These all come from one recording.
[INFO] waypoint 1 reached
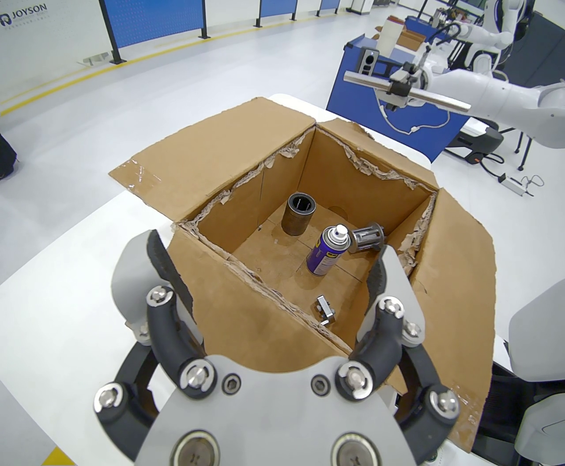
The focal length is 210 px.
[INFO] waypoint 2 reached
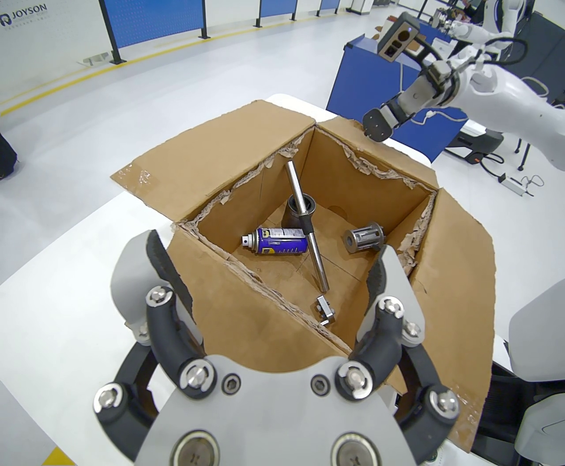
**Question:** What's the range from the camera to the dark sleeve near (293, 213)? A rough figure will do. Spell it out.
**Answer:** Thirty-six centimetres

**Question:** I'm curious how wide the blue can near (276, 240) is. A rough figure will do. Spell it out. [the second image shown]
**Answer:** Five centimetres

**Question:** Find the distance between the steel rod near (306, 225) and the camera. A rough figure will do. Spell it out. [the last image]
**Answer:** Thirty-five centimetres

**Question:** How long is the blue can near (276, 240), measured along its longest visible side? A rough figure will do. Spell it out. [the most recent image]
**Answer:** Eleven centimetres

